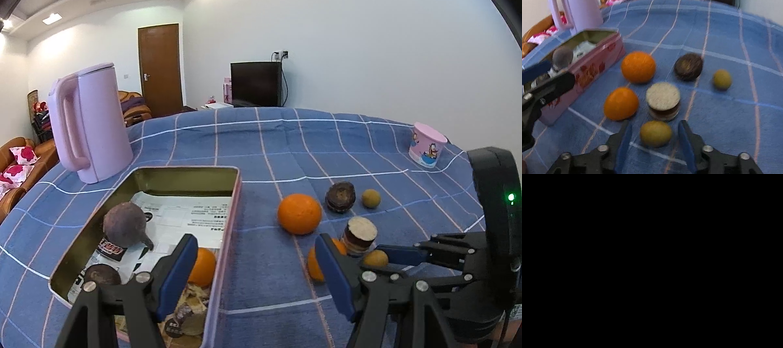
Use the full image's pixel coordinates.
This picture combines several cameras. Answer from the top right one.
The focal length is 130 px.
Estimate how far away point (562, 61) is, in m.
0.21
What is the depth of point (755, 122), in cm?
11.5
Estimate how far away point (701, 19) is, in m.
0.29
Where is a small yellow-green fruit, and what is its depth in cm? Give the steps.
Position in the image: (655, 134)
Endpoints: (639, 132), (671, 135)
Span in the image = sqrt((671 - 639)^2 + (135 - 132)^2) = 32 px
True span: about 2.9 cm
Distance = focal length * true span / span in the image = 130 * 2.9 / 32 = 11.8 cm
